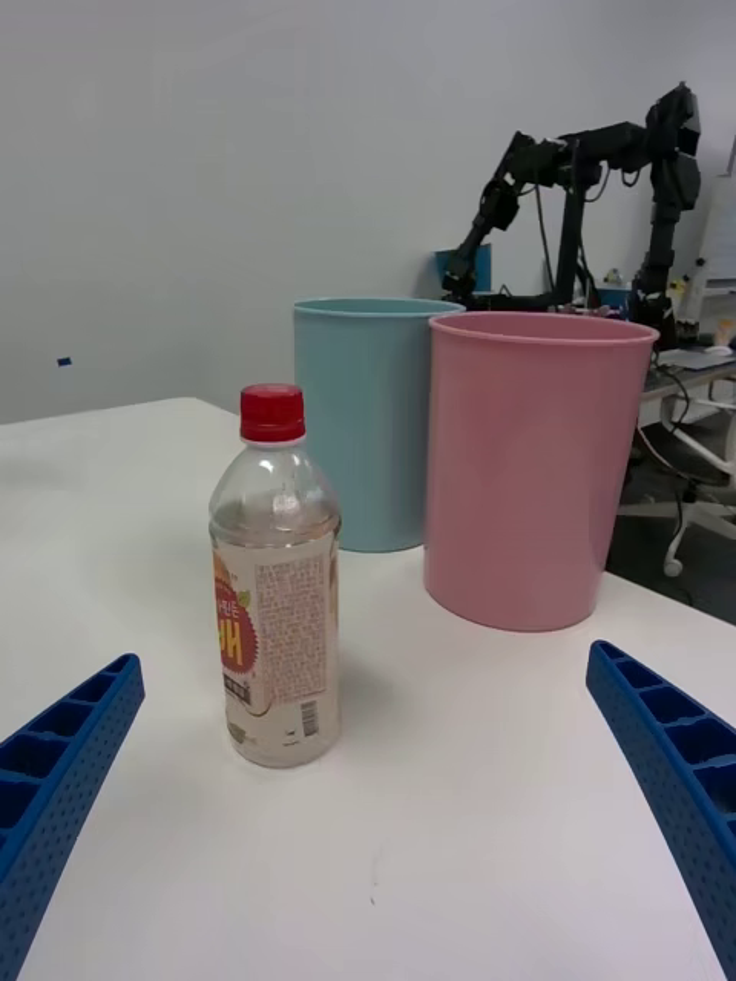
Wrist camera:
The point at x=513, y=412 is 17 cm above the table.
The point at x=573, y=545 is 8 cm above the table.
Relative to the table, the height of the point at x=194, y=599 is 0 cm.
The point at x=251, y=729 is 3 cm above the table.
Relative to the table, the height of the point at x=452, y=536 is 7 cm.
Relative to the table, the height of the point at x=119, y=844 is 0 cm.
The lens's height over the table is 27 cm.
